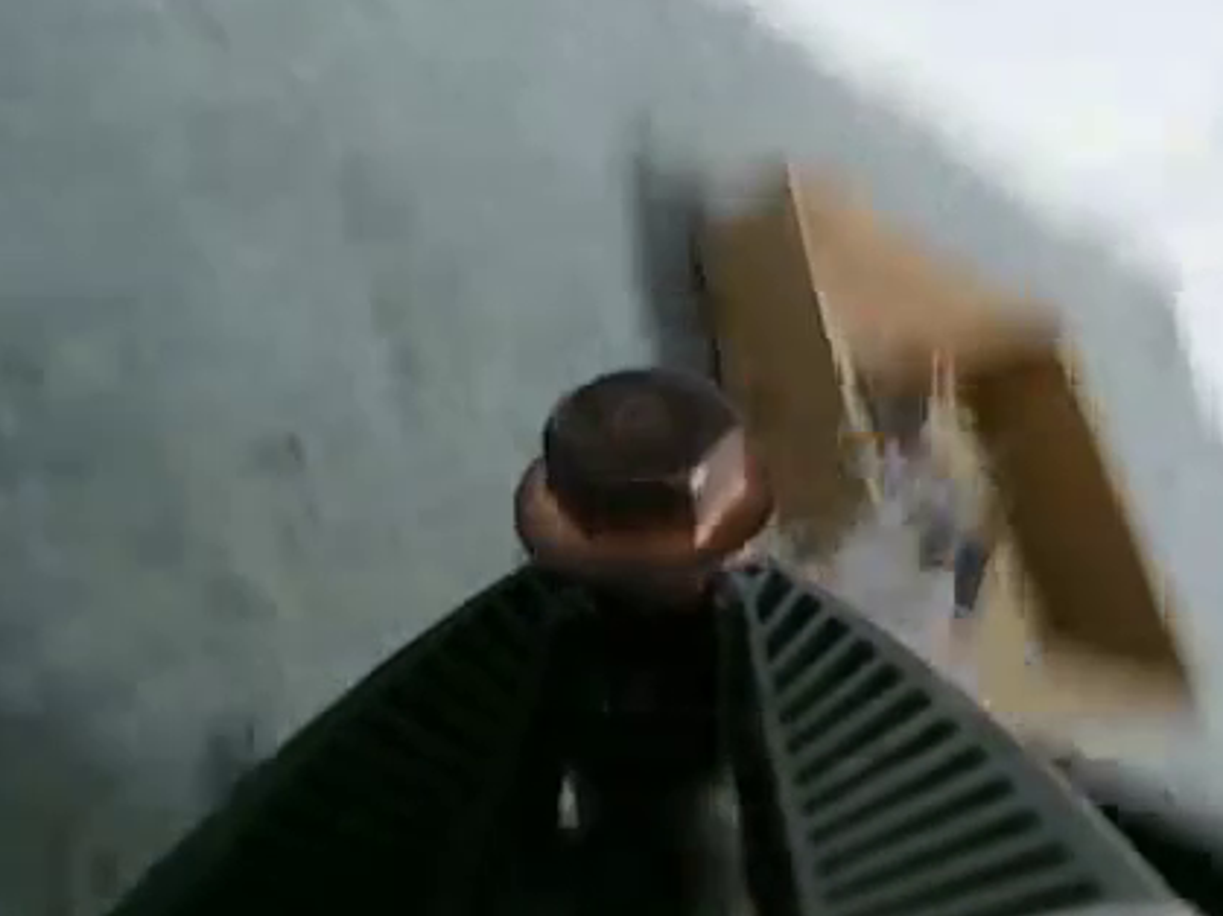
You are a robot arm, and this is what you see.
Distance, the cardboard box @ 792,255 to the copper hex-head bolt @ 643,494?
27.2 cm
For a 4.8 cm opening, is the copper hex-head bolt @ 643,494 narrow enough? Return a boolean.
True
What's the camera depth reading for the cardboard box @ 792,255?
38.1 cm
